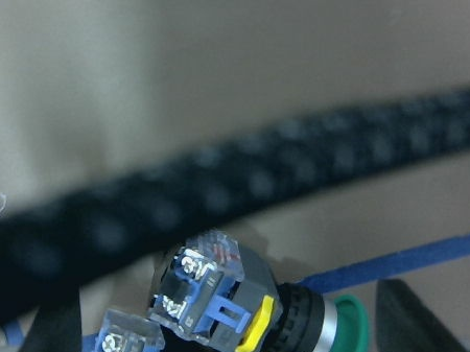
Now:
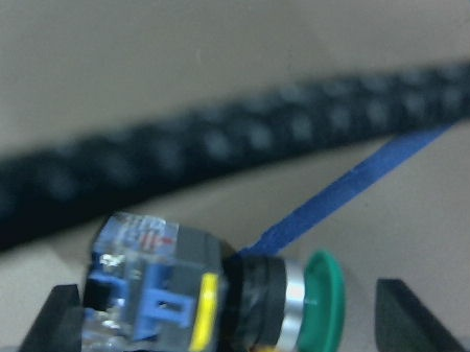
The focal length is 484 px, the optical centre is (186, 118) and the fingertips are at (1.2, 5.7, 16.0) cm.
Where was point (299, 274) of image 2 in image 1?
[334, 313]
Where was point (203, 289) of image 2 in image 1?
[261, 308]
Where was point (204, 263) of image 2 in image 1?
[266, 287]
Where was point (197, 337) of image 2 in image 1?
[245, 343]
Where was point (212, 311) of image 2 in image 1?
[264, 327]
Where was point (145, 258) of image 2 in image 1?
[222, 271]
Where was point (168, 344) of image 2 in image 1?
[218, 342]
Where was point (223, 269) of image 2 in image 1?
[279, 295]
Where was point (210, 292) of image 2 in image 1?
[267, 312]
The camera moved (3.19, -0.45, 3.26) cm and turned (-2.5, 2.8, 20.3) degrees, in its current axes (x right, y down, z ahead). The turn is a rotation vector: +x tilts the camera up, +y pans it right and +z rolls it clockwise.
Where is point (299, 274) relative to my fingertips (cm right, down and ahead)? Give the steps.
In image 1: (334, 313)
Lens distortion: small
With the camera's turn undone = (334, 313) rotated by (2.5, -2.8, -20.3) degrees = (360, 229)
Disparity in x = 360 - 299 = 61 px
Pixels from centre = 360 - 186 = 174 px
Depth = (focal length * move right - pixels from centre * move ahead) / disparity = (484 * 3.19 - 174 * 3.26) / 61 = (1543.96 - 567.24) / 61 = 976.72 / 61 = 16.0 cm
Right of the camera = (x - centre x) * depth / focal length = (299 - 186) * 16.0 / 484 = 3.7 cm
Down from the camera = (y - centre y) * depth / focal length = (274 - 118) * 16.0 / 484 = 5.2 cm
From the fingertips = (right, down, depth) - fingertips = (3.7, 5.2, 16.0) - (1.2, 5.7, 16.0) = (2.5, -0.5, 0.0) cm
Would closing now pinch that exact spot? maybe
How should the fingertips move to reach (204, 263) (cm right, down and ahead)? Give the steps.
In image 1: (266, 287)
Lens distortion: small
With the camera's turn undone = (266, 287) rotated by (2.5, -2.8, -20.3) degrees = (290, 230)
Disparity in x = 290 - 204 = 86 px
Pixels from centre = 290 - 186 = 104 px
Depth = (focal length * move right - pixels from centre * move ahead) / disparity = (484 * 3.19 - 104 * 3.26) / 86 = (1543.96 - 339.04) / 86 = 1204.92 / 86 = 14.0 cm
Right of the camera = (x - centre x) * depth / focal length = (204 - 186) * 14.0 / 484 = 0.5 cm
Down from the camera = (y - centre y) * depth / focal length = (263 - 118) * 14.0 / 484 = 4.2 cm
From the fingertips = (right, down, depth) - fingertips = (0.5, 4.2, 14.0) - (1.2, 5.7, 16.0) = (-0.7, -1.5, -2.0) cm
Would closing now pinch that exact spot? maybe
